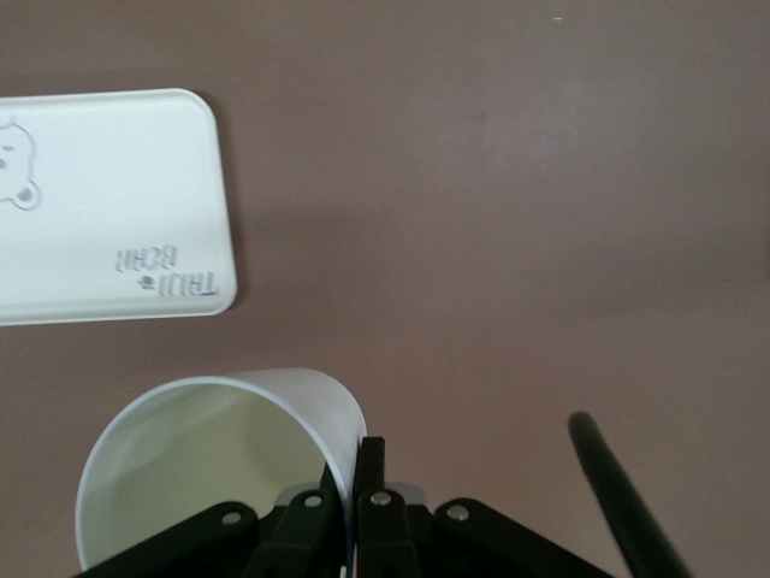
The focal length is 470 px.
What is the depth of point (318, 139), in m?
0.451
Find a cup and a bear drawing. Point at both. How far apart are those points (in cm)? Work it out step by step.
Cup: pixel (201, 442), depth ≈ 18.2 cm
Bear drawing: pixel (19, 189), depth ≈ 46.4 cm
Gap across the image ≈ 33.8 cm
Depth gap = 46.4 - 18.2 = 28.2 cm
Straight-line distance = √(gap across the image² + depth gap²) = √(33.8² + 28.2²) = 44.0 cm
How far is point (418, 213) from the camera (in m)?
0.467
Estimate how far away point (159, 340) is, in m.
0.503
